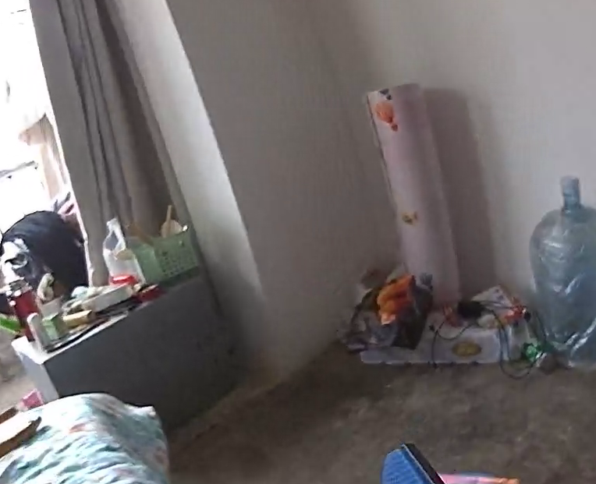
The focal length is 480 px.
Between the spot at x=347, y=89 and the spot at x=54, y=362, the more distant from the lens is the spot at x=347, y=89.
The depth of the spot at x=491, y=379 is 1.19 metres.
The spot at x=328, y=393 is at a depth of 1.33 metres.
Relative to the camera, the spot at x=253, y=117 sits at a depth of 1.42 metres.
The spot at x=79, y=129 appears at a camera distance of 1.40 metres.
